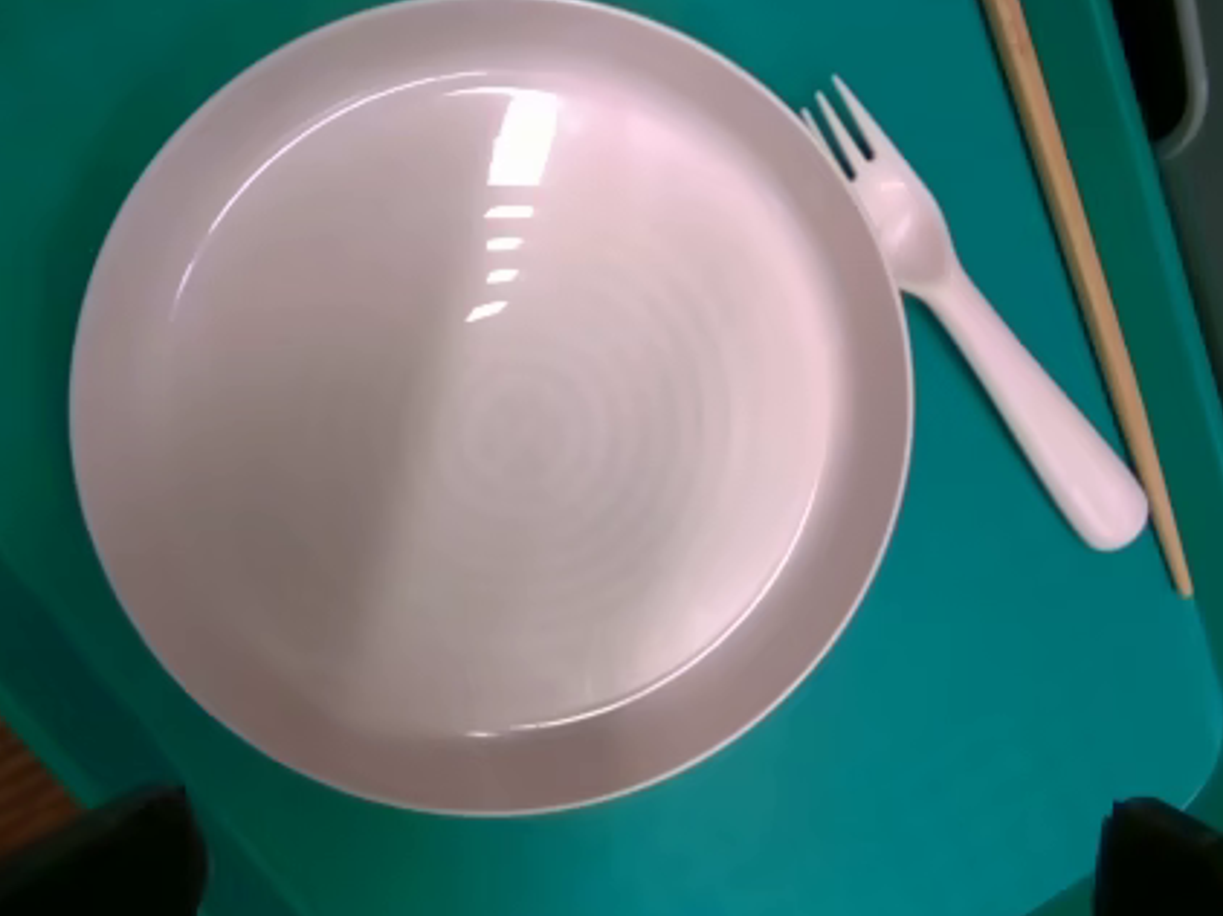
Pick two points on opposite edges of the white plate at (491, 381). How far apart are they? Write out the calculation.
Actual span ≈ 18.3 cm
Edge pixels: (73, 404), (908, 404)
Span in the image = 908 - 73 = 835 px
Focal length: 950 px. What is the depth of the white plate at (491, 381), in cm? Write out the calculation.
Depth = focal length · actual span / span in the image = 950 · 18.3 / 835 = 20.8 cm
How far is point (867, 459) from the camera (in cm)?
23.5
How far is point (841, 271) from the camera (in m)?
0.223
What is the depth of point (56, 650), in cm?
21.7
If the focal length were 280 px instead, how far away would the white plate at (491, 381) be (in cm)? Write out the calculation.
Depth = focal length · actual span / span in the image = 280 · 18.3 / 835 = 6.1 cm
